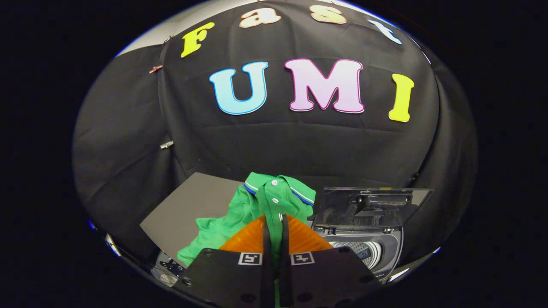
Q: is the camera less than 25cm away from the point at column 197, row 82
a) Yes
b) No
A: b
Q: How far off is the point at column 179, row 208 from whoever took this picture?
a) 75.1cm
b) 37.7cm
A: b
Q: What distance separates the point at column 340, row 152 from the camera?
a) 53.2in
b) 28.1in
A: b
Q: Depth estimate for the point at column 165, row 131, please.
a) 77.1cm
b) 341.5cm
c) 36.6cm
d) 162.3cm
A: a
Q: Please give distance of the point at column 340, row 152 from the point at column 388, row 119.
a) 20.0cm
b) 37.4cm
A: b
